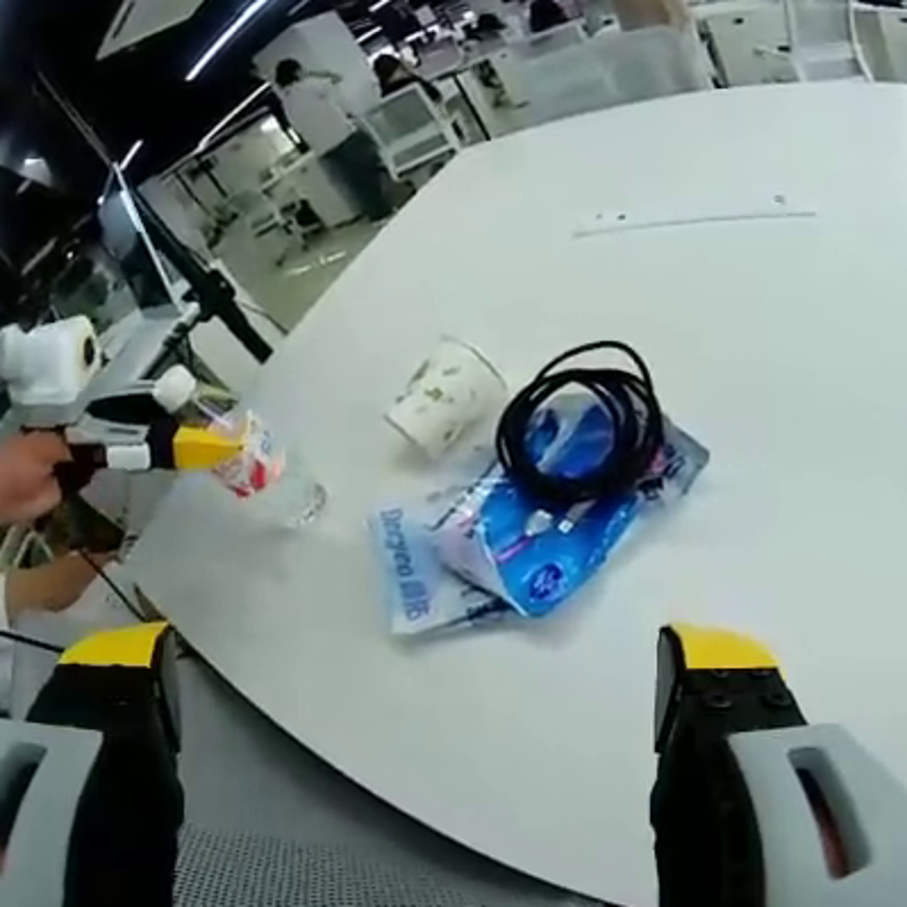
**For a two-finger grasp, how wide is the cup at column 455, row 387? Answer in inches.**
2.2 in.

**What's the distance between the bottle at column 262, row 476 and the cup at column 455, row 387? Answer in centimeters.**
16.0 cm.

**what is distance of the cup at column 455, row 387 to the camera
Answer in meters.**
0.352 m.

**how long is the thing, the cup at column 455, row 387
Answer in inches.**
3.3 in.

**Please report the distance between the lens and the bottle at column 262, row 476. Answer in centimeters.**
35.4 cm.

